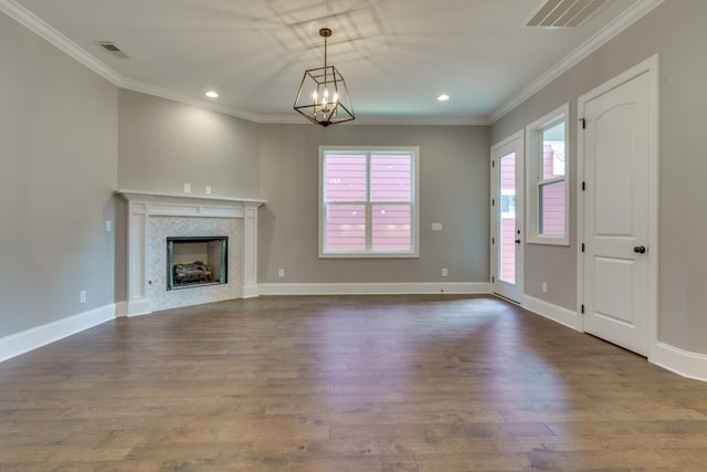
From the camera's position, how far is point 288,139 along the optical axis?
5418 mm

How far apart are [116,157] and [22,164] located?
120 centimetres

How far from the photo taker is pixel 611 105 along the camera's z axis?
3012 millimetres

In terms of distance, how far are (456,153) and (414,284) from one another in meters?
2.32

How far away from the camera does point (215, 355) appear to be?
2.79 m

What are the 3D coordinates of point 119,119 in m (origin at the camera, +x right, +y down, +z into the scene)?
(-2.89, -1.44, 4.06)

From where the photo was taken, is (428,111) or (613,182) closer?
(613,182)

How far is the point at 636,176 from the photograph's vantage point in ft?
9.05

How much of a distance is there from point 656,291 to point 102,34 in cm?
534

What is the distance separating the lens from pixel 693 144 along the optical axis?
233 cm

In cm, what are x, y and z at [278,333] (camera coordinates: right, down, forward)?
(-77, 101, 339)

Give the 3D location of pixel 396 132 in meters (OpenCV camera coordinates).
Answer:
(0.71, -1.74, 5.50)

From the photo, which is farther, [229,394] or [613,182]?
[613,182]

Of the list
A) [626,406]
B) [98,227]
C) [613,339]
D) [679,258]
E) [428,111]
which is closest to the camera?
[626,406]

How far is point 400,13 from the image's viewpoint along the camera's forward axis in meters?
2.78

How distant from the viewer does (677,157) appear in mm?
2418

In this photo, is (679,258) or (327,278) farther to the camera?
(327,278)

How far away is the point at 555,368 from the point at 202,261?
4.65 m

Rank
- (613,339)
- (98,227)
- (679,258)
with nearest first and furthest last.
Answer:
(679,258) → (613,339) → (98,227)

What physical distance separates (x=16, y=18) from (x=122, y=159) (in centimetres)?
158

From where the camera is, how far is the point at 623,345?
2.89 metres

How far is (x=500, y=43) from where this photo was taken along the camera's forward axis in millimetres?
3256

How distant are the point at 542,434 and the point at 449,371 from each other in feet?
2.62
